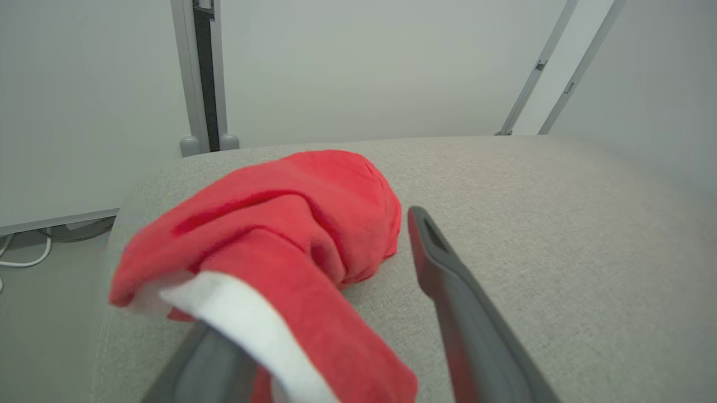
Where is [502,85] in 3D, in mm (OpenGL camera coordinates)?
(539, 420, -990)

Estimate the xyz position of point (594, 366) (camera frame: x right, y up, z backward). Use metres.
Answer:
(0.185, -0.129, -0.200)

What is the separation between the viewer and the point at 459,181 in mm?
375

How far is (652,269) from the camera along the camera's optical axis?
307mm

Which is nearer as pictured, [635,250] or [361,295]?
[361,295]

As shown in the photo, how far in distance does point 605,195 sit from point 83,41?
884 mm

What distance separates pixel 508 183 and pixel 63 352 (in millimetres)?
778

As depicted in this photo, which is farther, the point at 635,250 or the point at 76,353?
the point at 76,353

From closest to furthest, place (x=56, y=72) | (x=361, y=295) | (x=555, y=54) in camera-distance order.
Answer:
(x=361, y=295), (x=56, y=72), (x=555, y=54)

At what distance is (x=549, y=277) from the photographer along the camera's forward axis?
10.30 inches

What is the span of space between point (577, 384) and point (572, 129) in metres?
1.073

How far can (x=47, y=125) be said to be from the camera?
0.456 metres

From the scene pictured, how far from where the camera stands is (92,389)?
0.531ft

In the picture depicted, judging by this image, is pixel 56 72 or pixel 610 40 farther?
pixel 610 40

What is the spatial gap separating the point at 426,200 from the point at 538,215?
150 millimetres

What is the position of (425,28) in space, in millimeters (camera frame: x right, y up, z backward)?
(182, 442, -699)

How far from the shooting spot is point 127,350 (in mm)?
173

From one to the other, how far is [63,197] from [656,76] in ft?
4.951

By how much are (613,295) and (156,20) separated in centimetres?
74.1

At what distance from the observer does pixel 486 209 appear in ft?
1.092

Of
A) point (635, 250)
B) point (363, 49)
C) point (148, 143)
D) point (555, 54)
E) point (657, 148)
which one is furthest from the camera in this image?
point (555, 54)

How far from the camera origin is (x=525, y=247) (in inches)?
11.39

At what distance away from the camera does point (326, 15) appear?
0.571 metres
